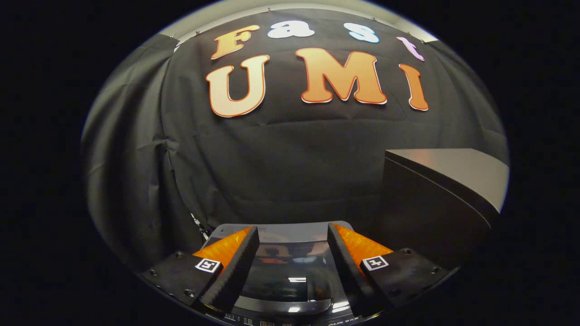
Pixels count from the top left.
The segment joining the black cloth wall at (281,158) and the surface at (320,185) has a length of 21 centimeters.
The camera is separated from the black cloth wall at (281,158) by 62 centimeters.
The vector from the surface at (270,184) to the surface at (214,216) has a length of 47 centimeters.
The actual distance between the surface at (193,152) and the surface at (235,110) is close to 35 centimeters.
